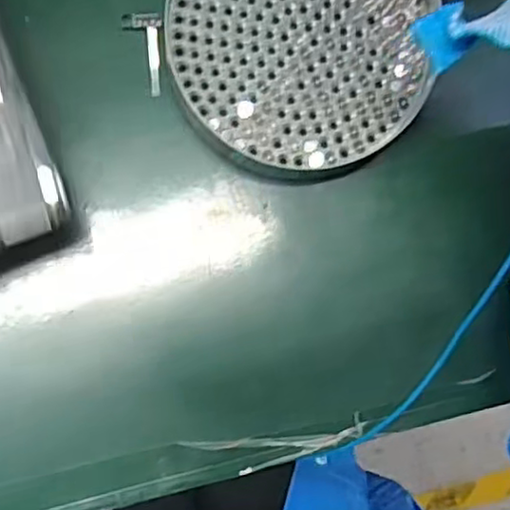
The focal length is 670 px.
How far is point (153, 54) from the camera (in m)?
0.290
